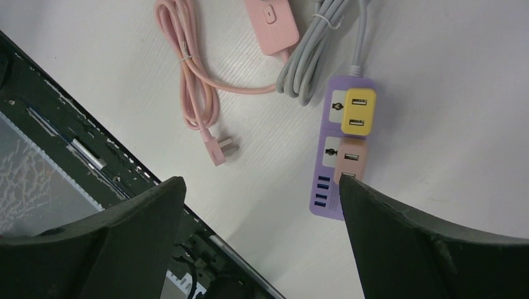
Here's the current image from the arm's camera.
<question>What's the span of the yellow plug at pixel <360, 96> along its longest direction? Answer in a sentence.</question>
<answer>A ruler laid along the yellow plug at pixel <360, 96> would read about 4.0 cm.</answer>
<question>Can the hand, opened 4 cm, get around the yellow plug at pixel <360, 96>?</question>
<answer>Yes.</answer>
